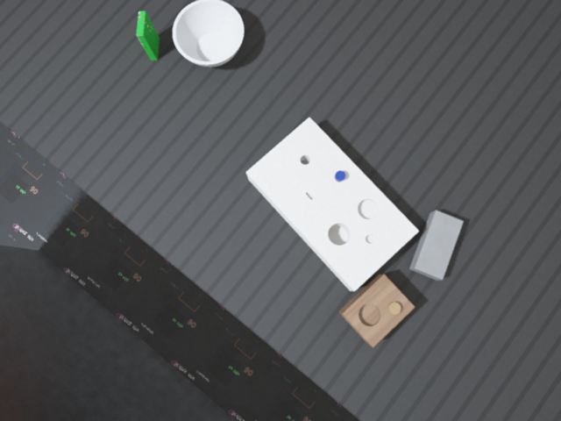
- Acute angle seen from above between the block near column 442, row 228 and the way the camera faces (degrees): 28°
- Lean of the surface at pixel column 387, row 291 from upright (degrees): 90°
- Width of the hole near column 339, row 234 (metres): 0.03 m
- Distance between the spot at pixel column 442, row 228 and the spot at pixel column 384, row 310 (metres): 0.13 m
